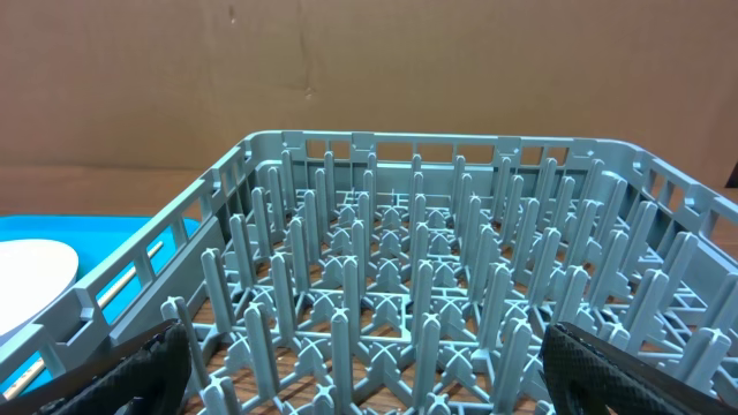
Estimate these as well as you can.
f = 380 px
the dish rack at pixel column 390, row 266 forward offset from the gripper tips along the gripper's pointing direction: 0.230 m.
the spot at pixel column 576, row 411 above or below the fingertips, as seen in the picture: Below.
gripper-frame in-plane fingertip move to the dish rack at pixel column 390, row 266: Right: 0.022 m; down: 0.130 m.
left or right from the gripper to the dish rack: Right.
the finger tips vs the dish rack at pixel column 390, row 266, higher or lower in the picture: Lower.
